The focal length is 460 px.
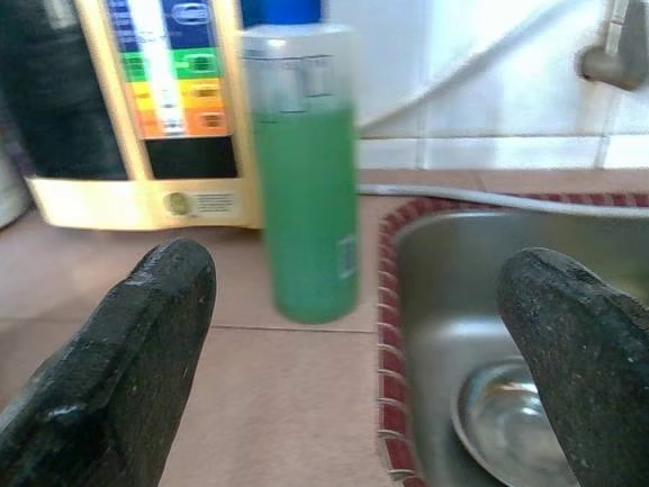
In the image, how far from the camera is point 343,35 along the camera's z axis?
22.3 cm

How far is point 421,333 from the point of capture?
0.446 m

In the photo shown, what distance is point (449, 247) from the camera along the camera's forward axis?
1.416 feet

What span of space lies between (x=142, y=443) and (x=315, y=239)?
0.195m

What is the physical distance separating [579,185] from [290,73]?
0.358m

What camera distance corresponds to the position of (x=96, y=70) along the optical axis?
0.301 m

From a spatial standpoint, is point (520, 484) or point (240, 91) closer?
point (240, 91)

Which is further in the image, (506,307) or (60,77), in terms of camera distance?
(60,77)

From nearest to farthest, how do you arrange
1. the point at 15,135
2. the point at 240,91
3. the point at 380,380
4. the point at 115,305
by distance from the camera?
the point at 115,305
the point at 380,380
the point at 240,91
the point at 15,135

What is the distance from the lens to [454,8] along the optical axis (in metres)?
0.416

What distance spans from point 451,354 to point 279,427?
0.892 feet

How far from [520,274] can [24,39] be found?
0.346m

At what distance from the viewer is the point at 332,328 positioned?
285 mm

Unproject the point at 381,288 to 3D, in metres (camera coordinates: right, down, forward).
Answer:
(0.040, 0.031, 0.318)

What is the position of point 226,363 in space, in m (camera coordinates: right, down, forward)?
(-0.056, 0.069, 0.264)

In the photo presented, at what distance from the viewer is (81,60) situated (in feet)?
0.980

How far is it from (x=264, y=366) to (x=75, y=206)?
0.717 feet

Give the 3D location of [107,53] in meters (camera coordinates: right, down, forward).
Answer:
(-0.141, -0.124, 0.293)

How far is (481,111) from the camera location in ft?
1.516

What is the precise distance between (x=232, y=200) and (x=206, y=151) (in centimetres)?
4.1

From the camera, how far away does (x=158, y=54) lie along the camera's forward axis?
290mm

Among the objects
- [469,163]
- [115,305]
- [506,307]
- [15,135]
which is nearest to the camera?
[115,305]

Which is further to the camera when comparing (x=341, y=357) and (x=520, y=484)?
(x=520, y=484)
